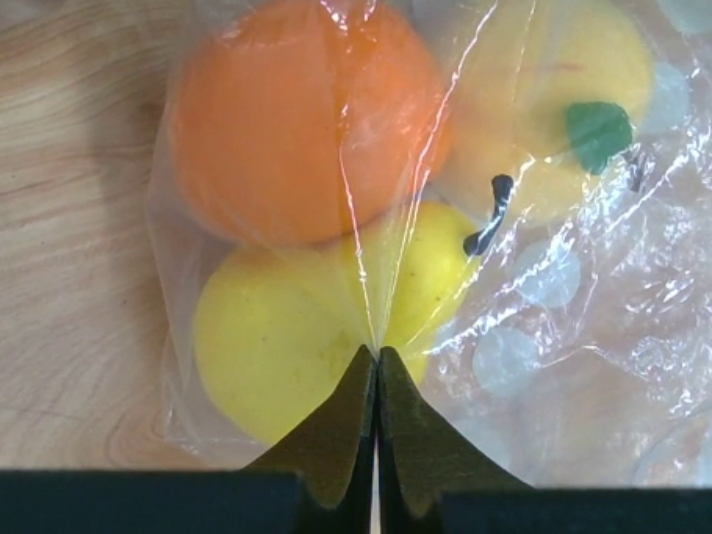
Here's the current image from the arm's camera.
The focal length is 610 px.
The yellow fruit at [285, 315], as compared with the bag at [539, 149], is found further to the left in the image.
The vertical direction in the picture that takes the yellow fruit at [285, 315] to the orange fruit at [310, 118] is up.
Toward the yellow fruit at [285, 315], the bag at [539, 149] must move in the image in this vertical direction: down.
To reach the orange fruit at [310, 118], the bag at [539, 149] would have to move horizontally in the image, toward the left.
